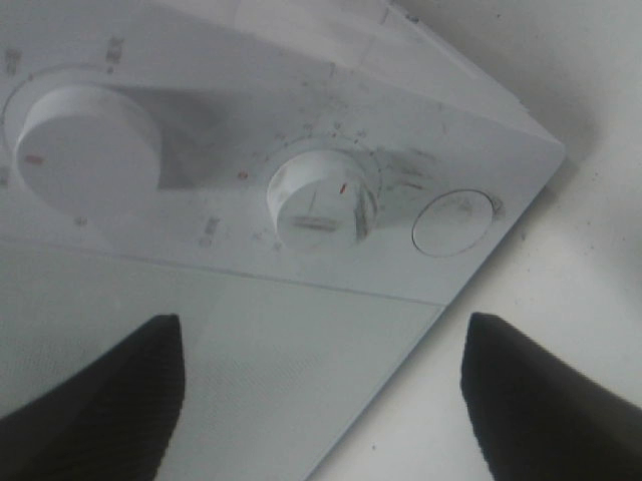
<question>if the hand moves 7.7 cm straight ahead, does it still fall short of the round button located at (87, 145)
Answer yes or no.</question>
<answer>no</answer>
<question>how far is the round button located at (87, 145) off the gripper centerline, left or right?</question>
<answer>It's 61 mm left.</answer>
